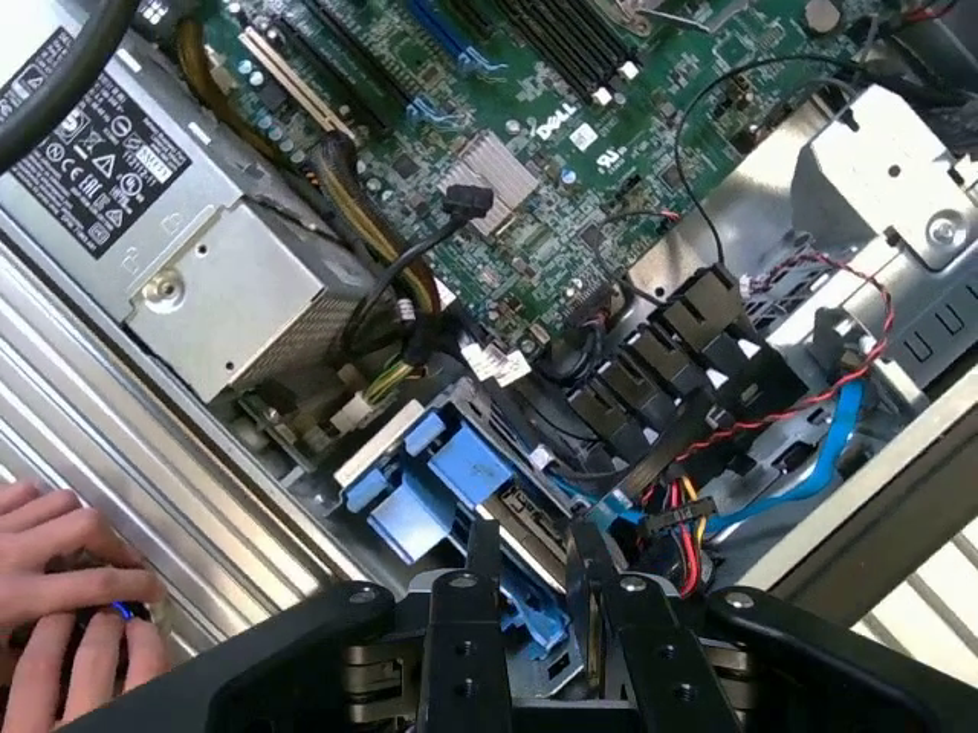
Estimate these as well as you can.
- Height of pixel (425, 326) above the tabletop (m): 0.088
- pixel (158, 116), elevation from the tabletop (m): 0.166
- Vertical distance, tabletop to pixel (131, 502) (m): 0.000
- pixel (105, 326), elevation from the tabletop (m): 0.172
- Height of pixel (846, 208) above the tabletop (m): 0.092
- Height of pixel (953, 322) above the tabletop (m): 0.097
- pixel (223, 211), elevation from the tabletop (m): 0.166
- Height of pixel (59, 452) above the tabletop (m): 0.000
